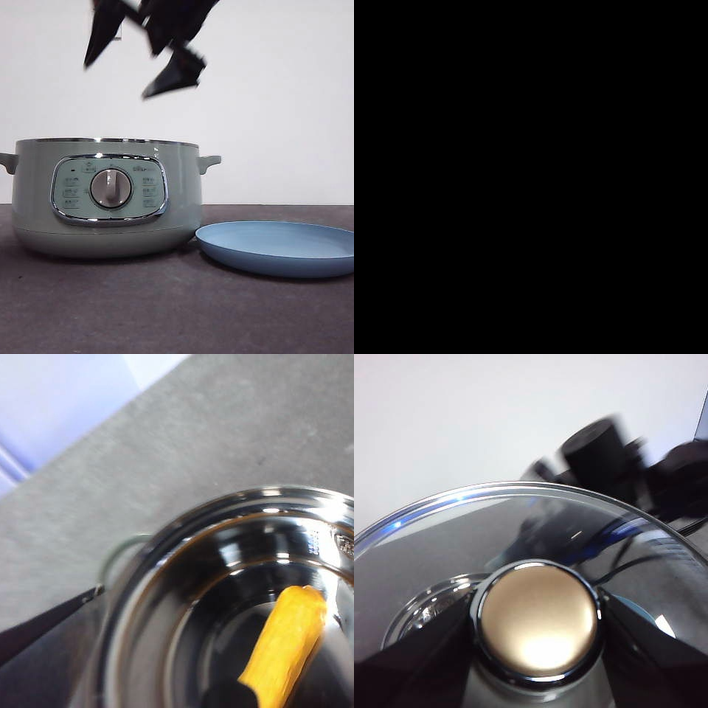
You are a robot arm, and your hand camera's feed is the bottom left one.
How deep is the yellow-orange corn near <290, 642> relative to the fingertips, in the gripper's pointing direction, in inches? 3in
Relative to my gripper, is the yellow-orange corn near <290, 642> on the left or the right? Right
